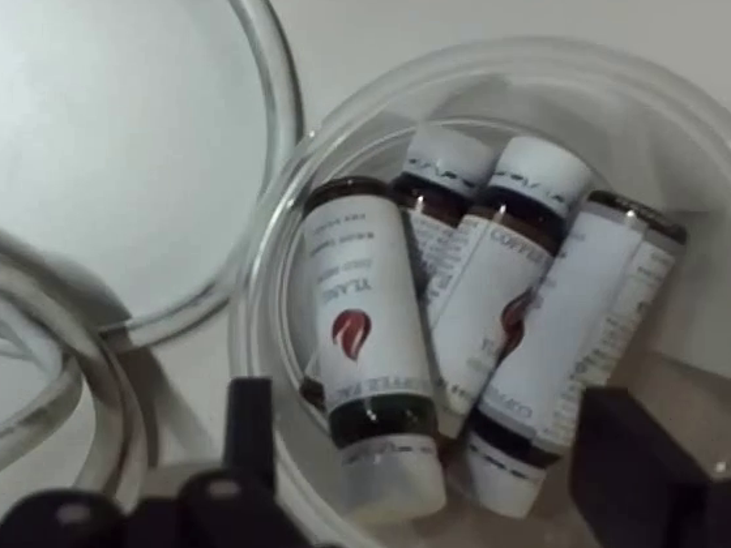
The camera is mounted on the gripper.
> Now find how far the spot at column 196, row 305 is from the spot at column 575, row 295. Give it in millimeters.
Approximately 98 mm.
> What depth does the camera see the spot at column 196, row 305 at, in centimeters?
Estimated at 25.6 cm.
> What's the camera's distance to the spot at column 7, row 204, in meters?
Close to 0.255 m.
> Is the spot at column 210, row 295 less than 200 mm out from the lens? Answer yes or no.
No.
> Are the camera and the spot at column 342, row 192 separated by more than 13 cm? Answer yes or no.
Yes.
